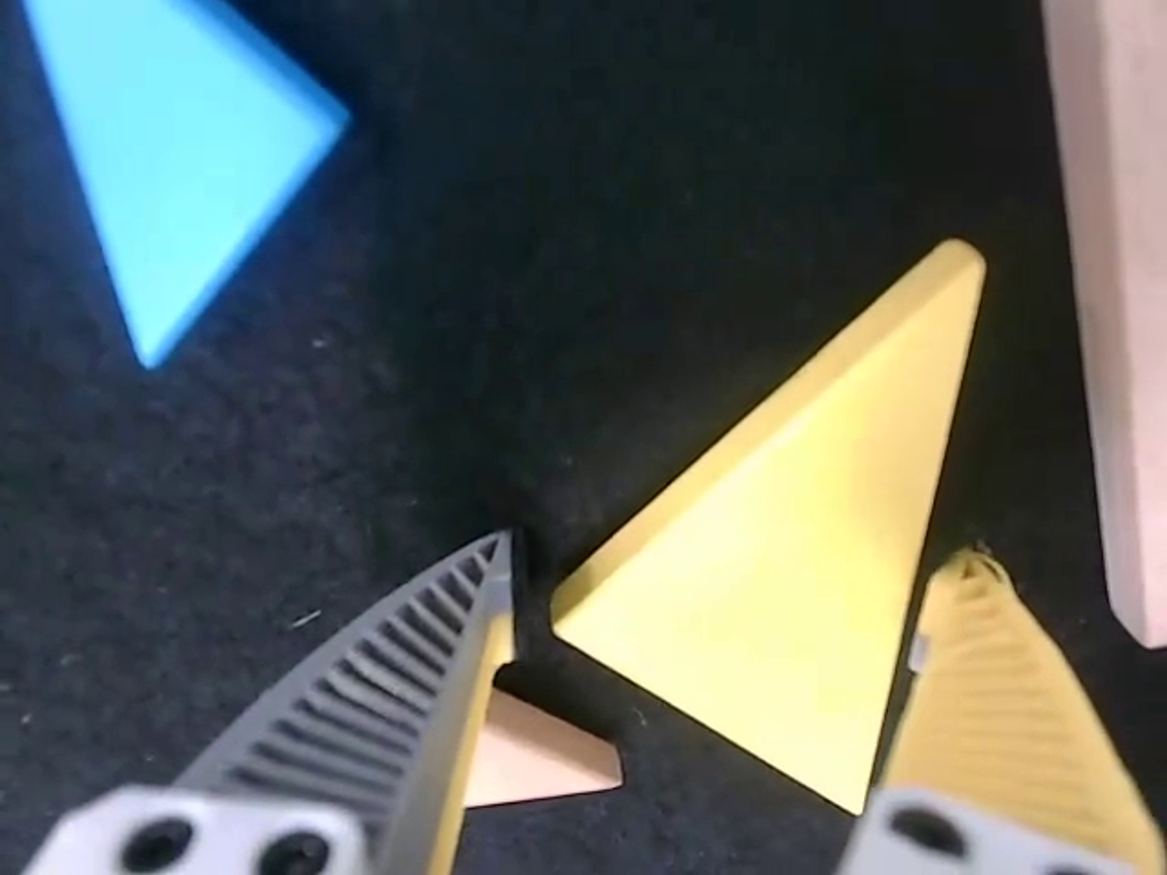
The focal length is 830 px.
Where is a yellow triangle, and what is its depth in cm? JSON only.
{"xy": [784, 602], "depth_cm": 10.9}
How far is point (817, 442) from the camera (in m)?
0.095
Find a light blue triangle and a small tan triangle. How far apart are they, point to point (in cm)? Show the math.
Light blue triangle: pixel (172, 139), depth ~ 7.1 cm
Small tan triangle: pixel (529, 759), depth ~ 12.0 cm
Gap in the image plane ~ 7.8 cm
Depth gap = 12.0 - 7.1 = 4.9 cm
Distance = sqrt(gap in the image plane**2 + depth gap**2) = sqrt(7.8**2 + 4.9**2) = 9.2 cm
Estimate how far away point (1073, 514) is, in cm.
10.9
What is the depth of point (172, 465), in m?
0.095
